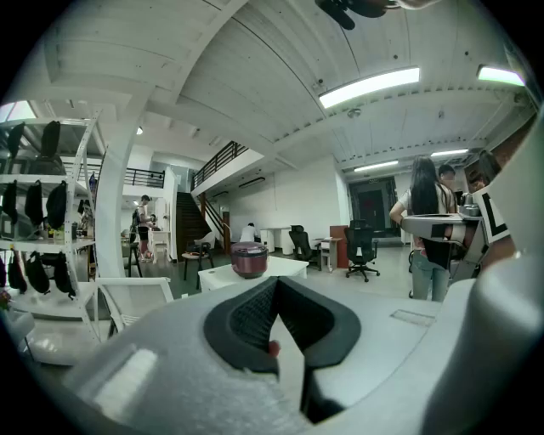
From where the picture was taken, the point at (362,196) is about 4.72 m away.
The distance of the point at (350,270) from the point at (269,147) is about 3.13 m.
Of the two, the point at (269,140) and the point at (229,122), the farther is the point at (269,140).
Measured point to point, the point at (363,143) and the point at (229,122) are 2.90 m apart.
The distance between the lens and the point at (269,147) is 2.47 m.
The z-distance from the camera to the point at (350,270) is 2.38 m.
